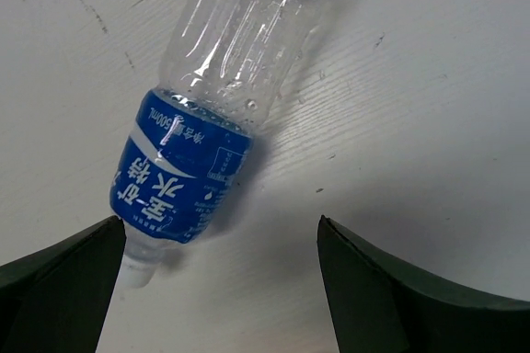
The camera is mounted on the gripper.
- With the camera turned upside down around its lens axis, which side of the white cap at pixel (136, 273) would the blue-labelled bottle at pixel (250, 13) be on, left or right?
= left
- Suppose a robot drags the white cap at pixel (136, 273) a little to the left. Relative to the image, is that toward the centre or away from the centre?
= away from the centre
